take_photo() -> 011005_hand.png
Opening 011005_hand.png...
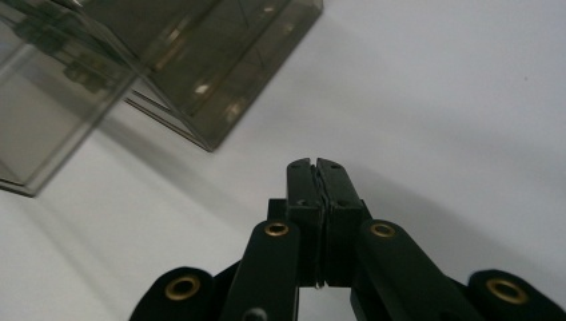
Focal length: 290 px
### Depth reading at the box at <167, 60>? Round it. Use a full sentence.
Looking through the camera, the box at <167, 60> is about 12 cm away.

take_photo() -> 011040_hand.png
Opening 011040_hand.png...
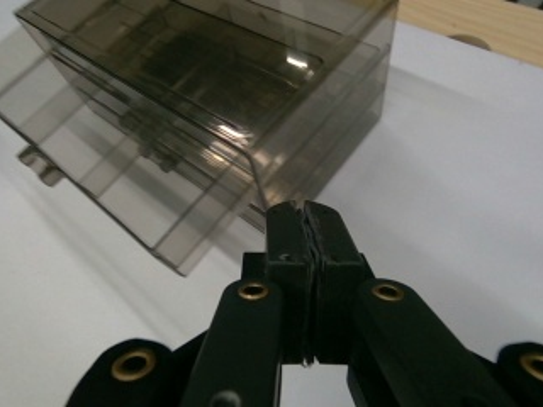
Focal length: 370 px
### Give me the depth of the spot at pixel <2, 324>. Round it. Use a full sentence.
The spot at pixel <2, 324> has a depth from the camera of 26 cm.

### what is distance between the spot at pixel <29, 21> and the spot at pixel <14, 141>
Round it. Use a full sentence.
The spot at pixel <29, 21> and the spot at pixel <14, 141> are 14 cm apart.

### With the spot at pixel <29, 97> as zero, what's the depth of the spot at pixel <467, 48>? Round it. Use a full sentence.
Relative to the camera, the spot at pixel <467, 48> is deeper than the spot at pixel <29, 97> by 5 cm.

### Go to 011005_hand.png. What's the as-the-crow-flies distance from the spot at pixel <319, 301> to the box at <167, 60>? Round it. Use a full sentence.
Going straight from the spot at pixel <319, 301> to the box at <167, 60> covers 12 cm.

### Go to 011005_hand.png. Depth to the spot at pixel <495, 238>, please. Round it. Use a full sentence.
Along the camera's viewing axis, the spot at pixel <495, 238> is 13 cm out.

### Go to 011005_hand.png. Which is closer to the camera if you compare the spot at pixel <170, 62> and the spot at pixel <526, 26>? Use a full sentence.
Looking at the spot at pixel <170, 62> and the spot at pixel <526, 26>, the camera sits closer to the spot at pixel <170, 62>.

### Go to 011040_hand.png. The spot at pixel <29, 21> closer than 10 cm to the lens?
Nope.

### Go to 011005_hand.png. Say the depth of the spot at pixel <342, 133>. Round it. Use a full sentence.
The camera sees the spot at pixel <342, 133> at a depth of 17 cm.

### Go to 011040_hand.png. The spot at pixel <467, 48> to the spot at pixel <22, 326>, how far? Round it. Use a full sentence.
Going straight from the spot at pixel <467, 48> to the spot at pixel <22, 326> covers 42 cm.

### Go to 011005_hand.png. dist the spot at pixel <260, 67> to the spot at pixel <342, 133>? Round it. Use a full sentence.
The distance of the spot at pixel <260, 67> from the spot at pixel <342, 133> is about 6 cm.

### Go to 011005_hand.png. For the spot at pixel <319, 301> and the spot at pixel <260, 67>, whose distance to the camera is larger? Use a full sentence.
Between the spot at pixel <319, 301> and the spot at pixel <260, 67>, the more distant from the lens is the spot at pixel <260, 67>.

